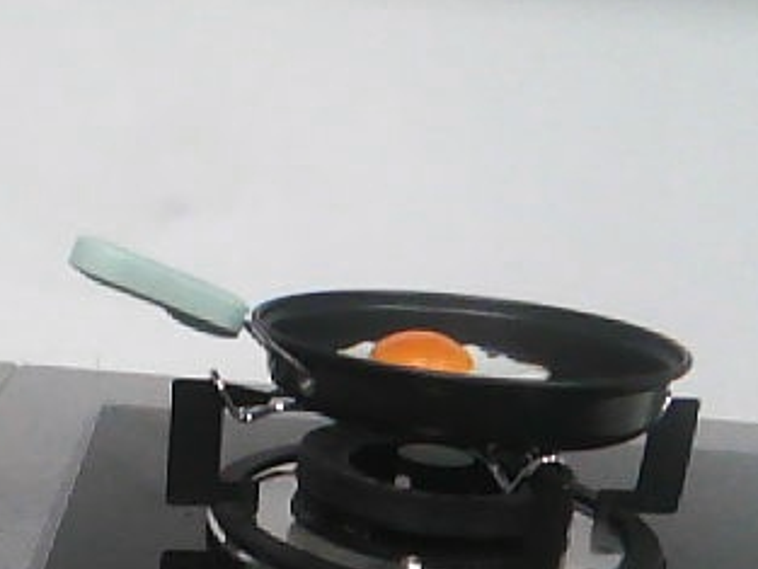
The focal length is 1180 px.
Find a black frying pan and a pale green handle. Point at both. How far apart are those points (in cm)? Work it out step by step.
Black frying pan: at (492, 407), depth ≈ 38.4 cm
Pale green handle: at (156, 282), depth ≈ 38.7 cm
Gap across the image ≈ 11.7 cm
Depth gap = 38.7 − 38.4 = 0.3 cm
Distance = √(gap across the image² + depth gap²) = √(11.7² + 0.3²) = 11.7 cm
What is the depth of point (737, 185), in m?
0.72
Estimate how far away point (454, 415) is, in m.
0.39
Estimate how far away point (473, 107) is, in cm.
69.8
